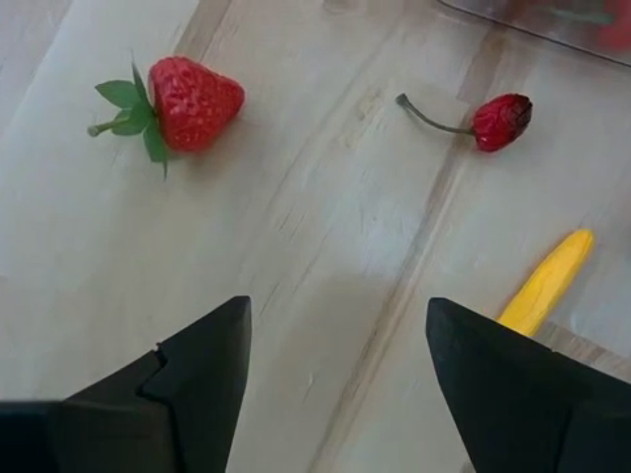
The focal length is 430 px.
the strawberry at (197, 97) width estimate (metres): 0.027
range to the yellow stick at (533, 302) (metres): 0.163
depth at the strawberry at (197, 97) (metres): 0.141
